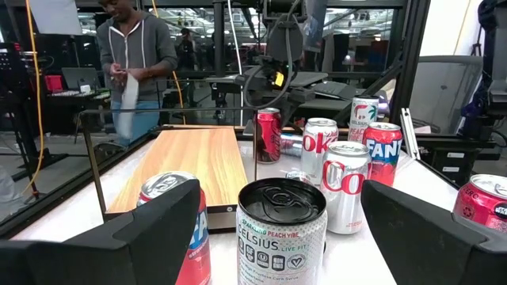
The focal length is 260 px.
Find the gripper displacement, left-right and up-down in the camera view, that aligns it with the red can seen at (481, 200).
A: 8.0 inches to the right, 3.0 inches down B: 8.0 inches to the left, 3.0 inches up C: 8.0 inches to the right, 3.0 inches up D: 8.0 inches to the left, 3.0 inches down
A
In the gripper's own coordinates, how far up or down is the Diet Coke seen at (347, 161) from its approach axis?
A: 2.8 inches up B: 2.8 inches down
B
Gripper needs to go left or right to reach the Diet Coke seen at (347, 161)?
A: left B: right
B
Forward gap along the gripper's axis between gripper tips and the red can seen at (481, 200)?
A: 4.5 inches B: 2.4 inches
A
